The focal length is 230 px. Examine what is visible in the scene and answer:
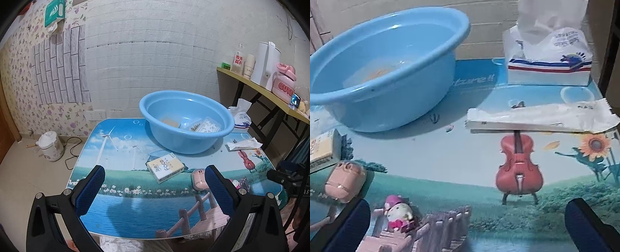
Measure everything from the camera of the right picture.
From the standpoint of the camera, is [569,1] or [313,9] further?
[313,9]

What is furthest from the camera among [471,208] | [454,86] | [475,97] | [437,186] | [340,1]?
[340,1]

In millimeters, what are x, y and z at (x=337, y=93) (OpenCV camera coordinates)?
(-118, -30, 191)

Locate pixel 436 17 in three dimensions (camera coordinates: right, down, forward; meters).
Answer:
(-0.046, -0.175, 0.343)

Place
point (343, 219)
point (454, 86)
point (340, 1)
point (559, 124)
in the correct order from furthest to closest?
point (340, 1) → point (454, 86) → point (559, 124) → point (343, 219)

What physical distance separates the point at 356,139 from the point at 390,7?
622 mm

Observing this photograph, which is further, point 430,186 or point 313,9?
point 313,9

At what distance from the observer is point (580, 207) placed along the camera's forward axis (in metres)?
0.091

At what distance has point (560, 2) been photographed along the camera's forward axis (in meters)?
0.255

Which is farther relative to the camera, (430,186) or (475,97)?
(475,97)

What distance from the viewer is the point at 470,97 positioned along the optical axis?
0.313 meters

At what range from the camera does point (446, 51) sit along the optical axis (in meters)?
0.219

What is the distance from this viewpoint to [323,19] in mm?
754

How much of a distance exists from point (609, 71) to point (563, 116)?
0.569m

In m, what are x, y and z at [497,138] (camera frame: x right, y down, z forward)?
(0.036, 0.014, 0.253)

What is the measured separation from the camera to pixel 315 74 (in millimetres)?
292

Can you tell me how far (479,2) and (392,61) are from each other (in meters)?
0.436

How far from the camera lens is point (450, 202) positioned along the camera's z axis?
0.675 ft

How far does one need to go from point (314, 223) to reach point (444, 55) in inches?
9.01

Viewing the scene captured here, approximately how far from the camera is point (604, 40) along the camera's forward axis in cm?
67.4

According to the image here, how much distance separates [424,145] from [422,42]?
20.0cm

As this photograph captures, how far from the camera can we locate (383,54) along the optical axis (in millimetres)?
385

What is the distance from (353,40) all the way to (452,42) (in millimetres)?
236
